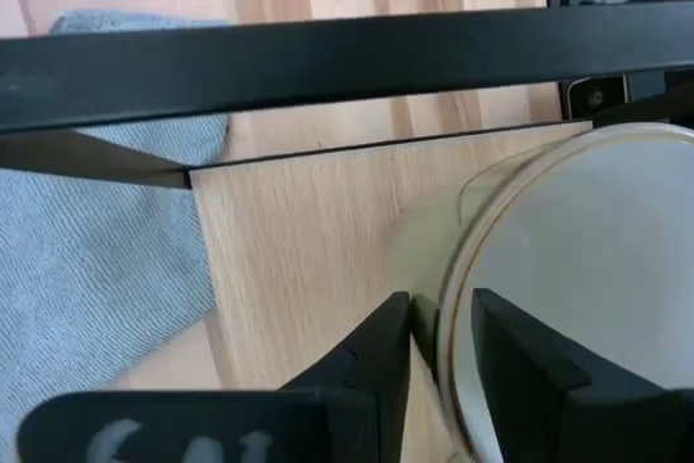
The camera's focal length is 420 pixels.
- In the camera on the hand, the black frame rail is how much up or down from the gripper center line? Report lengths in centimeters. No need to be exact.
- Up: 6cm
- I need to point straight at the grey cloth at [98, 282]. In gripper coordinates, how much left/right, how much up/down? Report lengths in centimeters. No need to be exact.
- Left: 15cm; down: 3cm
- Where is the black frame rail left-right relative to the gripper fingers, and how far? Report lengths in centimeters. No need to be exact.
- Left: 5cm
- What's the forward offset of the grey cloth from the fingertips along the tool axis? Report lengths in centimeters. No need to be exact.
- About 8cm
